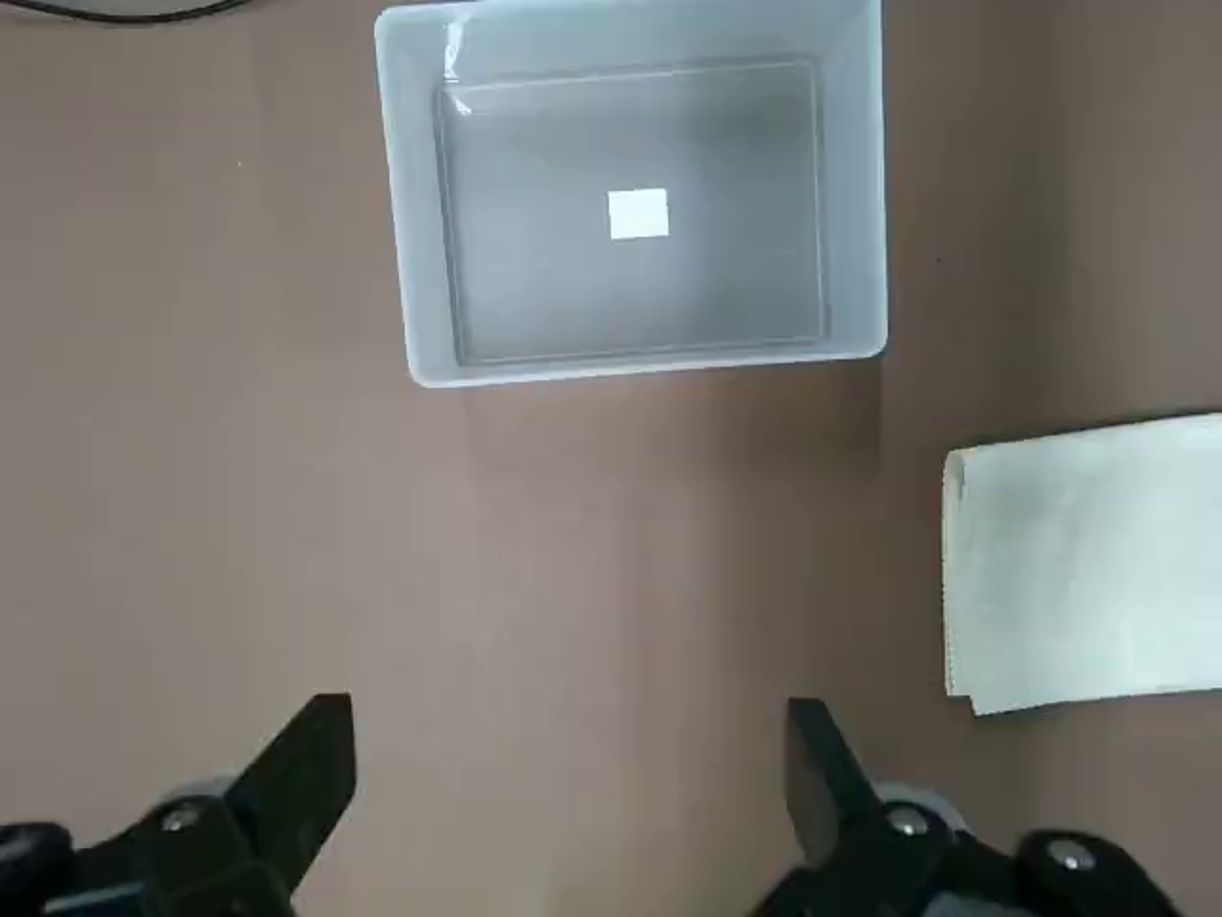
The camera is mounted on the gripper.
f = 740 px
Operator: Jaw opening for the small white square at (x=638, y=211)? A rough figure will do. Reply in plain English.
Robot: It measures about 5cm.
